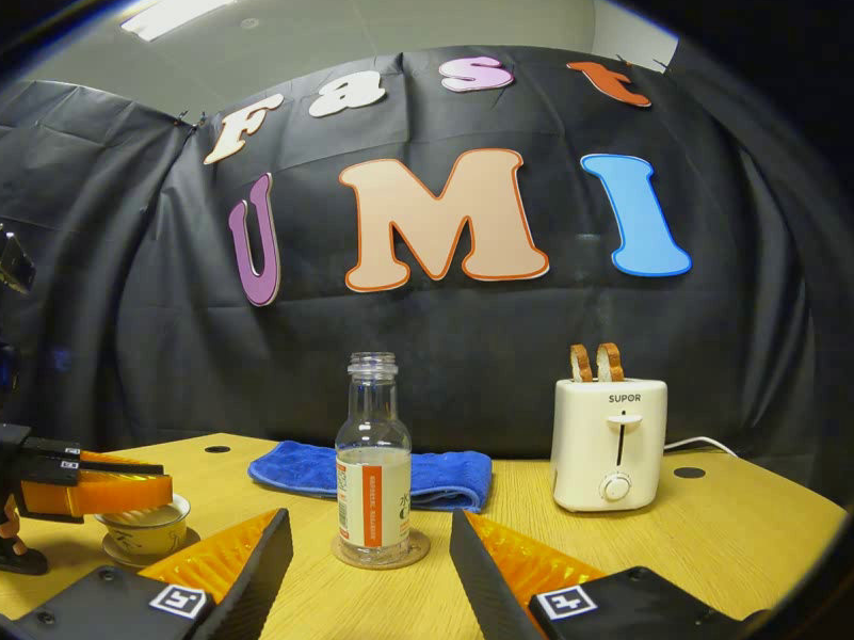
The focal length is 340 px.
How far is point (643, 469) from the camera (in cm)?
26.0
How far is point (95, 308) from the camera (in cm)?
70.9
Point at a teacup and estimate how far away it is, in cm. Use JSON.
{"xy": [148, 531], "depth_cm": 18.4}
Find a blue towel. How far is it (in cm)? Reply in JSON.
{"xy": [451, 475], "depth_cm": 39.9}
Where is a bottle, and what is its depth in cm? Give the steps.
Pixel: (375, 437)
Edges: (337, 459), (409, 459)
Size in the image = 409 − 337 = 72 px
Real size ≈ 5.7 cm
Depth = focal length × real size ÷ size in the image = 340 × 5.7 ÷ 72 = 26.9 cm
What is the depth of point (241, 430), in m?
0.794
